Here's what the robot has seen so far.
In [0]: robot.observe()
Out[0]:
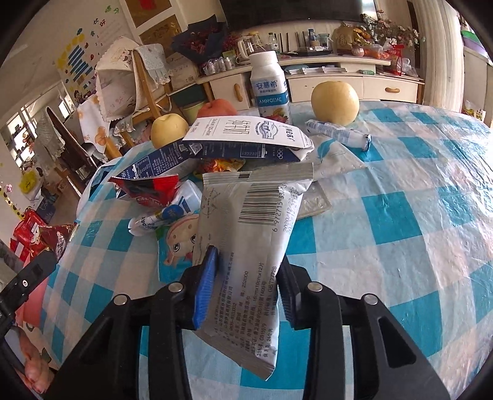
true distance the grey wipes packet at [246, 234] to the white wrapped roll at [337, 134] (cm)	18.6
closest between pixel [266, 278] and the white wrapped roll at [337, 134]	pixel [266, 278]
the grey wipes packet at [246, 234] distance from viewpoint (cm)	10.4
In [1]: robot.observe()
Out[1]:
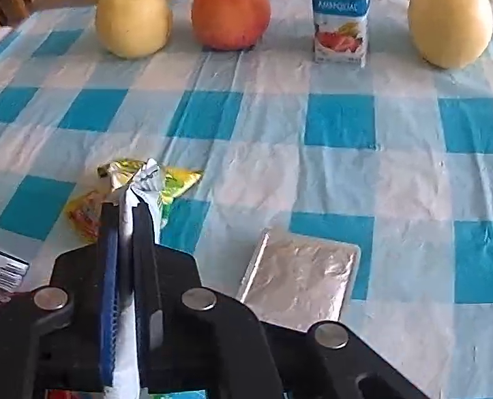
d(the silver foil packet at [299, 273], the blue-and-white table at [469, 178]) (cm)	14.3
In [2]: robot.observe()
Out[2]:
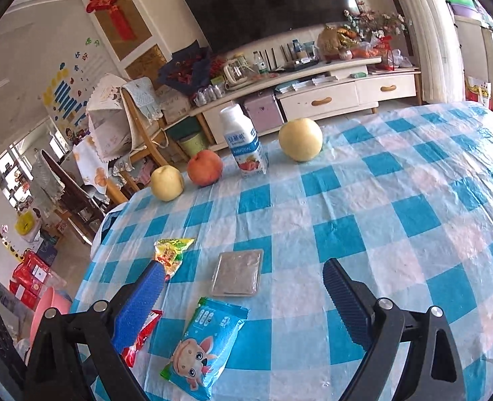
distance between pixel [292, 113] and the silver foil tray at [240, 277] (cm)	132.9
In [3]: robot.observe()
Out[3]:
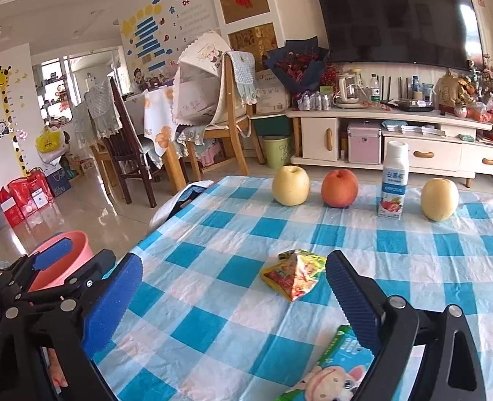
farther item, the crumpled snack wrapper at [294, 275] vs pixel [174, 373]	crumpled snack wrapper at [294, 275]
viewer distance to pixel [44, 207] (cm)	216.7
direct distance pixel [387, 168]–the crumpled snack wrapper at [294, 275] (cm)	24.1
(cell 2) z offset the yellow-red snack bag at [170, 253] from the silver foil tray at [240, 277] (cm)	5.2
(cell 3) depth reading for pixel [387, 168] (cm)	34.5
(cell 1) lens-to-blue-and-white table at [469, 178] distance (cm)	27.5
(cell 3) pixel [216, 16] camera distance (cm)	156.5
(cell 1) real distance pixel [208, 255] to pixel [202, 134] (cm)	10.9
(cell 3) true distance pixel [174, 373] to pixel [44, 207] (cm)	318.4
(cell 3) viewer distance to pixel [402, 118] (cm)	111.9
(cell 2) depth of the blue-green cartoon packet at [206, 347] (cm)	16.2
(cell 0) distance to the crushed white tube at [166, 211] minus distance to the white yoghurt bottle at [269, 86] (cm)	-5.6
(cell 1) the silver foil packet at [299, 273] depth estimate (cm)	24.9
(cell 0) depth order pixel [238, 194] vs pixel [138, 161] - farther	pixel [138, 161]
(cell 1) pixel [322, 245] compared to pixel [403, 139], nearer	pixel [322, 245]
